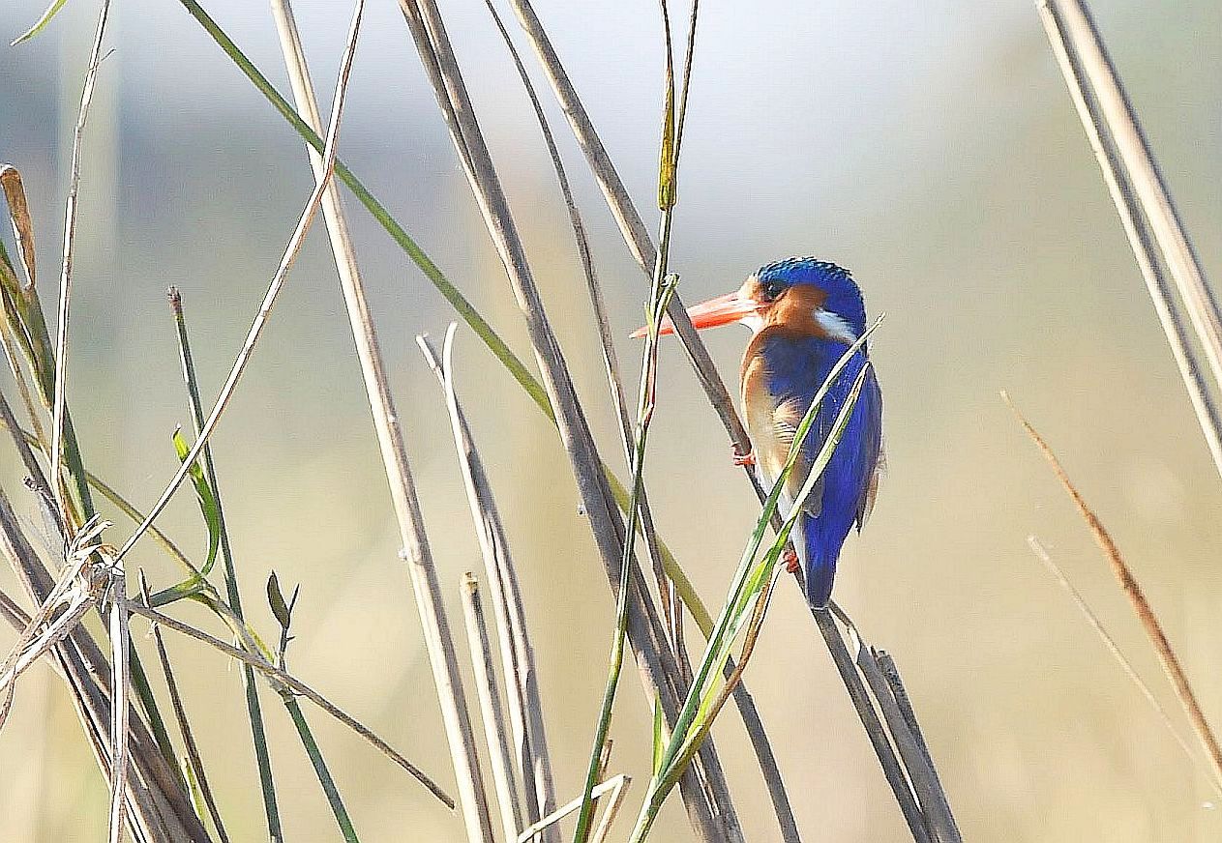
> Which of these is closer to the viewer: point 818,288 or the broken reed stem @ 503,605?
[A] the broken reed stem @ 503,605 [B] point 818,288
A
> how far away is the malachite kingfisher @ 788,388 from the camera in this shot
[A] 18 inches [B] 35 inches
A
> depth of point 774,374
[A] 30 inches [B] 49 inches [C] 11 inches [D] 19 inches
D
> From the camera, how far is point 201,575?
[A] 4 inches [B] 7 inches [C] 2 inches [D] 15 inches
D
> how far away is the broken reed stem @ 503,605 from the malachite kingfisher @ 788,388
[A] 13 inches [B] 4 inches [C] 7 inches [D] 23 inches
B
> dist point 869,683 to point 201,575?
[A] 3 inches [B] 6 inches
B
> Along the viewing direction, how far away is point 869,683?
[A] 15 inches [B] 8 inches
A
